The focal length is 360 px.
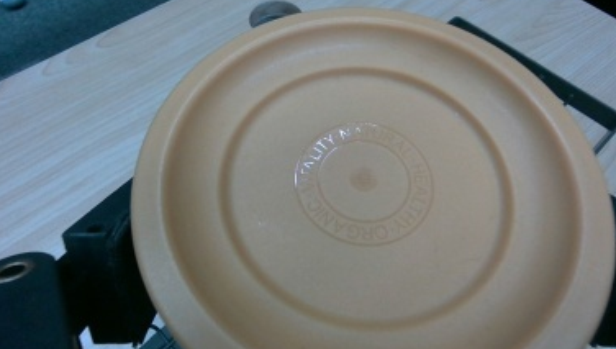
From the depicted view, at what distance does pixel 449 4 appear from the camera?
0.339 metres

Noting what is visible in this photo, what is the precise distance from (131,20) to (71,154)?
5.61 inches

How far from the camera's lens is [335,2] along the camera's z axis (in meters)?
0.340

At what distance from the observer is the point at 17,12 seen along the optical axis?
1.229 metres

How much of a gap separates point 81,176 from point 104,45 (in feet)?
0.426

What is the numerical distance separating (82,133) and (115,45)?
0.302 ft

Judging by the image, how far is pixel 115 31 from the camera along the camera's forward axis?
0.319m

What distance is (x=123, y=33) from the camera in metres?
0.319

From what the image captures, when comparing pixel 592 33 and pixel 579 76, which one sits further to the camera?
pixel 592 33

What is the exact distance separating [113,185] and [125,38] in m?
0.147

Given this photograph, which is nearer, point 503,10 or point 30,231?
point 30,231

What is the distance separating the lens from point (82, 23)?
1.211 meters

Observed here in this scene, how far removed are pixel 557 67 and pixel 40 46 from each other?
4.647 feet

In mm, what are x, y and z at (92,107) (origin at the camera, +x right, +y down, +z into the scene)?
(-169, -53, 281)

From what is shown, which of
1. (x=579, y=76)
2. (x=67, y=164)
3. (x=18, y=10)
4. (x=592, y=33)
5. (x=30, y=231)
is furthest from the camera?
(x=18, y=10)

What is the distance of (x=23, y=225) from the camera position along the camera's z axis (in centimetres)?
23.7

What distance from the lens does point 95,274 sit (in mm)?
66

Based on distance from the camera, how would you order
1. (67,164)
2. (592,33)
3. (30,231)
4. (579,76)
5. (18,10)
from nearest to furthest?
(30,231)
(67,164)
(579,76)
(592,33)
(18,10)

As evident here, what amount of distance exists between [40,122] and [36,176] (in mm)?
48

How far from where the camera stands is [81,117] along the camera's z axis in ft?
0.909

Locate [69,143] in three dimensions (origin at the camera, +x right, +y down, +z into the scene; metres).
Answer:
(-0.176, -0.023, 0.266)

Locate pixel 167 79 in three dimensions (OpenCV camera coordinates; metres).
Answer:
(-0.115, -0.078, 0.295)
